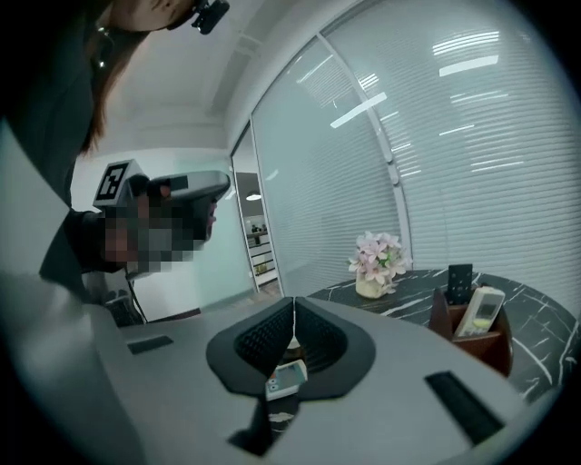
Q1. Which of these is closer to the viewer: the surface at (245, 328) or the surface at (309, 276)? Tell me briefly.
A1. That's the surface at (245, 328).

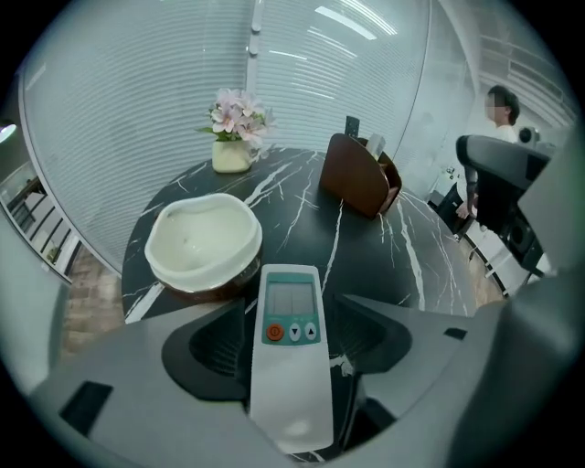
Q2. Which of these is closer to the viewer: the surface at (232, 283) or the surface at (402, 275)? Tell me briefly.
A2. That's the surface at (232, 283).

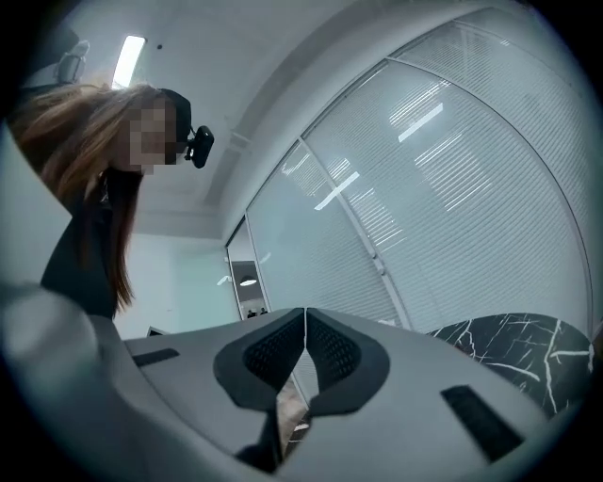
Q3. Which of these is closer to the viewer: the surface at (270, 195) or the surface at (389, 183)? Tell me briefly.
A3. That's the surface at (389, 183).

